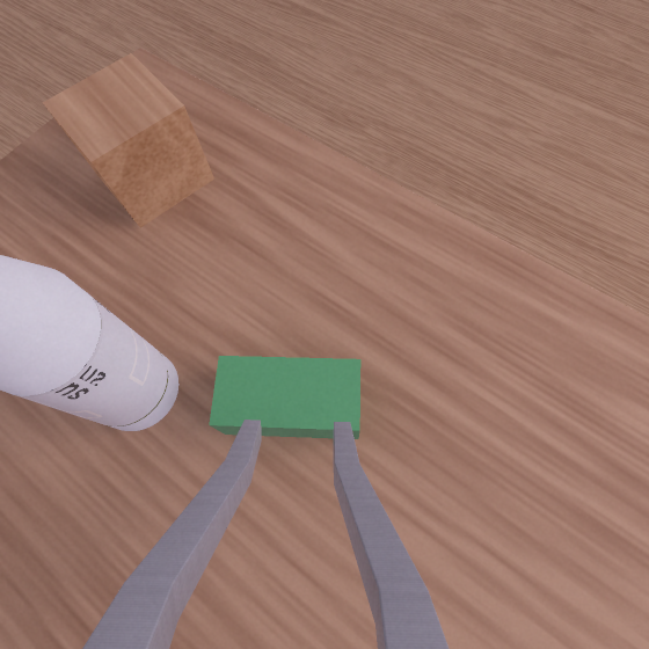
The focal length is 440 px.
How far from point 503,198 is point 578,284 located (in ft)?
3.321

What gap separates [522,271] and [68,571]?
279mm

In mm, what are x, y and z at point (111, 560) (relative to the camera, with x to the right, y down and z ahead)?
(-100, 111, 205)

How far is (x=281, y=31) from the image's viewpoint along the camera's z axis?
145.4cm

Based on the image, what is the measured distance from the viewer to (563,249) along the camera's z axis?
108.6 centimetres

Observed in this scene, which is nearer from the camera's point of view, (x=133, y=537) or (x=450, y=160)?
(x=133, y=537)

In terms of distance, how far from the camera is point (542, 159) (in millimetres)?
1196

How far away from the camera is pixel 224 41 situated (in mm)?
1451

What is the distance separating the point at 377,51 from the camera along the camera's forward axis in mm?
1393

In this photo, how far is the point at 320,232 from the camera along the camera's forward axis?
269 millimetres

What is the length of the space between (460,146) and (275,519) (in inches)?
49.09

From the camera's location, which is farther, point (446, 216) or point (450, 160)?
point (450, 160)

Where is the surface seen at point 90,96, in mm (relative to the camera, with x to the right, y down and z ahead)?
(-130, -126, 243)

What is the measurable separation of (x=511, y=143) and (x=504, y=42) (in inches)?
16.36

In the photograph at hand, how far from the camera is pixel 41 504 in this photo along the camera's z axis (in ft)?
0.711

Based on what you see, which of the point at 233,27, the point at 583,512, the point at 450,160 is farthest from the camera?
the point at 233,27

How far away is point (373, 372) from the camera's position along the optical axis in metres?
0.234
